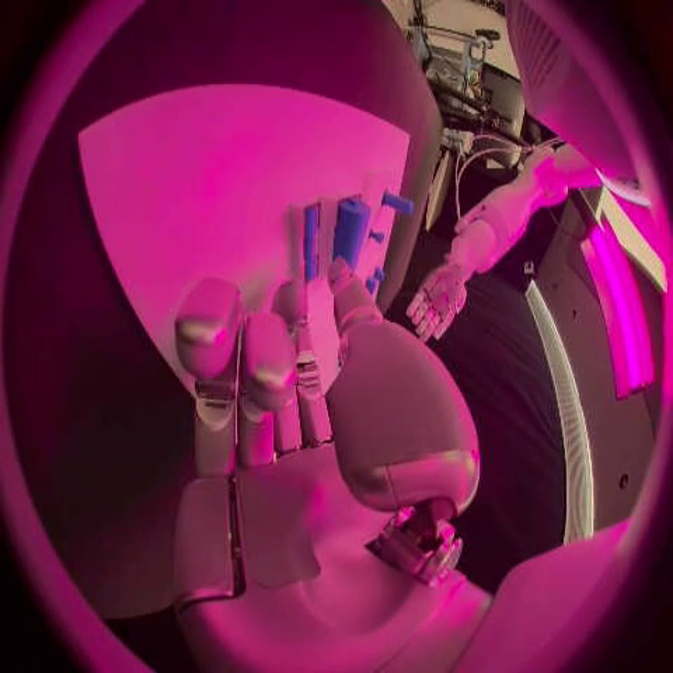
### Do you have the bar in sight? Format: JSON
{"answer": true}

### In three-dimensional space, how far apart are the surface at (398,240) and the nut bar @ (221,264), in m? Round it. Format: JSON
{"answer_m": null}

